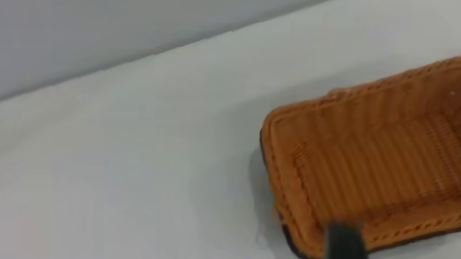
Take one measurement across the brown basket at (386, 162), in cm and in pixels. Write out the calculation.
True size ≈ 20.5 cm
Opposite edges: (378, 81), (416, 238)
Apparent size = √((416 − 378)² + (238 − 81)²) = 162 px
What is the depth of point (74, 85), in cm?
76.6
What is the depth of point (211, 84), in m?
0.781
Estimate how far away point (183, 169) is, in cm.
71.9
